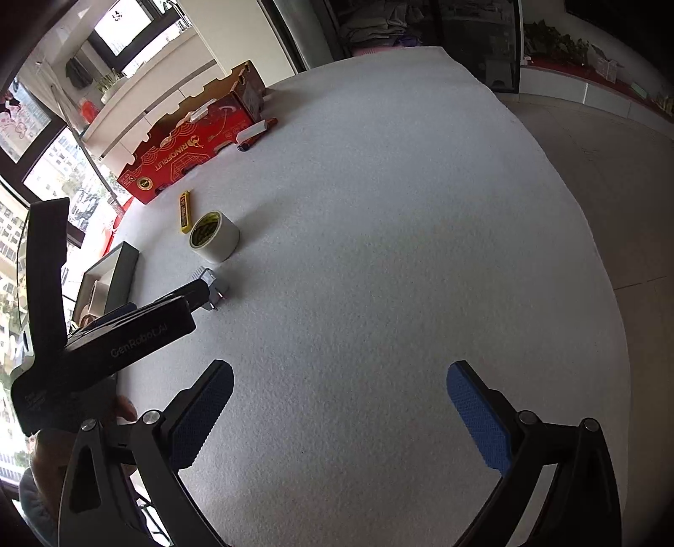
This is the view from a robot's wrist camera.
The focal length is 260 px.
- Distance of the spot at column 281, row 381 from the lens?
Options: 0.089 m | 0.177 m | 0.045 m
- 0.177 m
- What depth does the camera see the spot at column 363, row 322 at?
Options: 0.083 m | 0.177 m | 0.039 m | 0.381 m
- 0.177 m
- From where this photo was taken, how far away is the spot at column 133, row 383?
Options: 0.157 m | 0.320 m | 0.458 m | 0.224 m
- 0.224 m
- What's the distance to the spot at column 318, row 474 from the camera position?
Options: 0.083 m | 0.142 m
- 0.142 m
- Compute the depth of the spot at column 383, row 150 in camera coordinates.
Options: 0.492 m | 0.242 m | 0.119 m | 1.002 m
- 0.242 m
- Is the spot at column 347, row 451 farther from the camera than the spot at column 344, row 199, or is it the other way around?
Options: the spot at column 347, row 451 | the spot at column 344, row 199
- the spot at column 344, row 199
- If I drew a straight line from the spot at column 344, row 199 to the spot at column 383, row 150, how long would it be?
Options: 0.048 m | 0.030 m | 0.077 m | 0.019 m
- 0.077 m
- From the spot at column 133, row 383, how far is the spot at column 281, row 381?
Options: 0.217 m | 0.118 m | 0.035 m | 0.064 m
- 0.217 m
